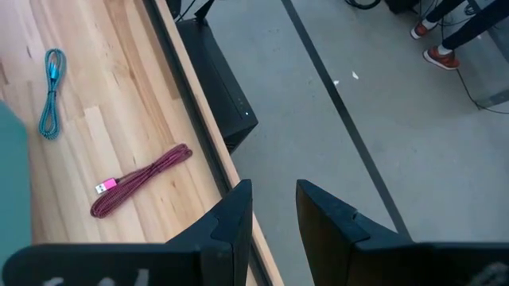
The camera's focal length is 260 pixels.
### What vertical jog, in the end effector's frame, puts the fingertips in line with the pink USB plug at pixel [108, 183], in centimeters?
down 14.0

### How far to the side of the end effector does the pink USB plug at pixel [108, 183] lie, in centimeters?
left 23.3

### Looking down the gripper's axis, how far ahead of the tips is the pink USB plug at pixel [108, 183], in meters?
0.254

